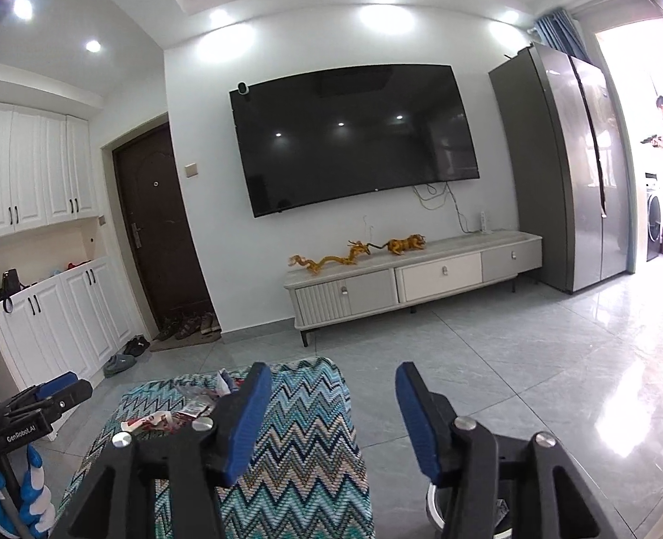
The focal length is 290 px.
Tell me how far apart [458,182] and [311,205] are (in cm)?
104.4

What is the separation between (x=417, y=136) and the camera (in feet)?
5.53

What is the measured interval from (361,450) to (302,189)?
144.1 centimetres

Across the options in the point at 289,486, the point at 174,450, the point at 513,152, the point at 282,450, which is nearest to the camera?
the point at 174,450

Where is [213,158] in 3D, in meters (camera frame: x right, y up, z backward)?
(-0.773, 0.744, -1.689)

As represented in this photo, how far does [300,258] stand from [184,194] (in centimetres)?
92.9

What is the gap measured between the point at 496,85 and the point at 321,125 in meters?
1.45

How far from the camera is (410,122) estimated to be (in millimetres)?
1660

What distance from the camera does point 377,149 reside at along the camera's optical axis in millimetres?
1694

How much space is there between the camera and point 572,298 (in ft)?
4.65

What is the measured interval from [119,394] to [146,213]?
5.449 ft

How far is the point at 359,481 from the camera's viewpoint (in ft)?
1.02

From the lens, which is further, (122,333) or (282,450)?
(122,333)

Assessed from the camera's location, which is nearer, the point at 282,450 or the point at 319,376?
the point at 282,450

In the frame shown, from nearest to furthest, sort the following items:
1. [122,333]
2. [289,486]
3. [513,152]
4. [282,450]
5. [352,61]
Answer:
[289,486] → [282,450] → [352,61] → [513,152] → [122,333]

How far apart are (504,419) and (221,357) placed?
169.7cm

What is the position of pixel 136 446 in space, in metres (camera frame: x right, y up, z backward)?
(-0.063, -0.055, -0.063)

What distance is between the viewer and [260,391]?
4.16 inches

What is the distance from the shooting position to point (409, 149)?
1707mm

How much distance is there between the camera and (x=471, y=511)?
4.3 centimetres

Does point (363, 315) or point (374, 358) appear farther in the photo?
point (363, 315)

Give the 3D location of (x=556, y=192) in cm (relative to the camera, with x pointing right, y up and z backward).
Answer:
(147.7, 54.9, -142.0)

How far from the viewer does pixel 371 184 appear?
1.75 meters
